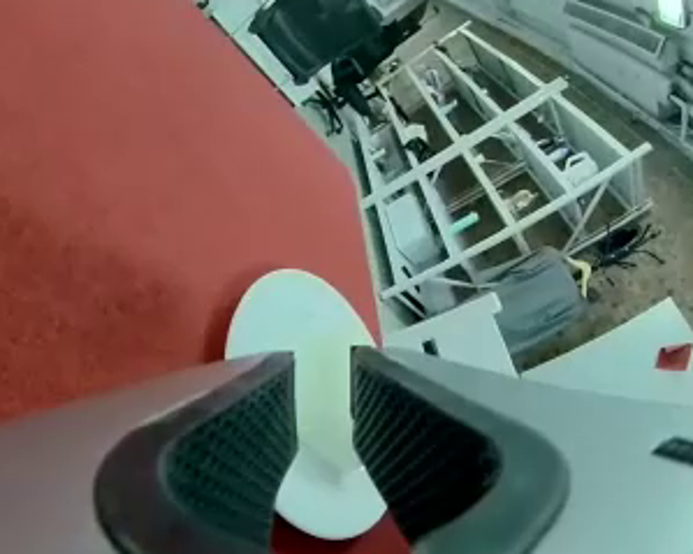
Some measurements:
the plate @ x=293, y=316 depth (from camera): 0.214 meters.
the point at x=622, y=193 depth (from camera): 2.107 meters.
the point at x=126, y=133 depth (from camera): 0.153 meters.
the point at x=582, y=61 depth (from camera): 2.653 meters.
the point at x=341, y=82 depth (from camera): 2.756 meters.
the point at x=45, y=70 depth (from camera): 0.113 meters.
